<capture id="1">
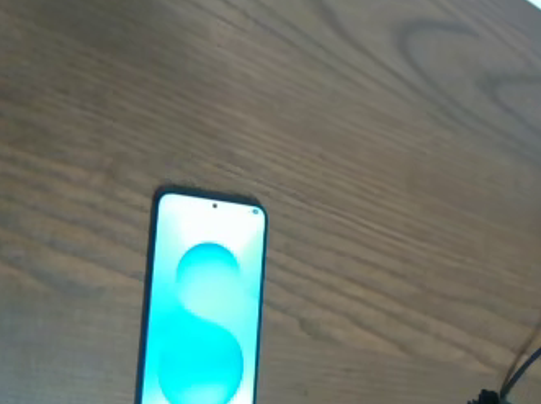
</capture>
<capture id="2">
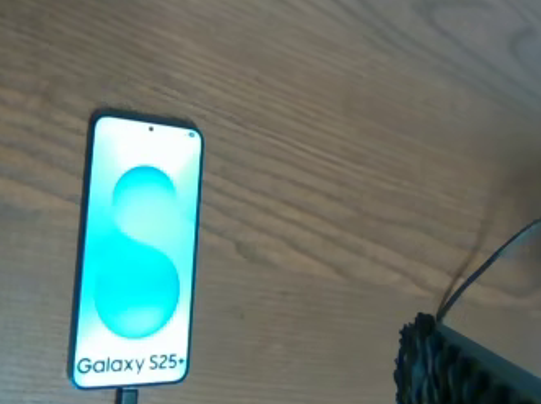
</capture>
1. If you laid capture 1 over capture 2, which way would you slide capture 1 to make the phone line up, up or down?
up
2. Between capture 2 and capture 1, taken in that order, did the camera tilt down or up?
up
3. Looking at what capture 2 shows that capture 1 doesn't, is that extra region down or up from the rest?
down
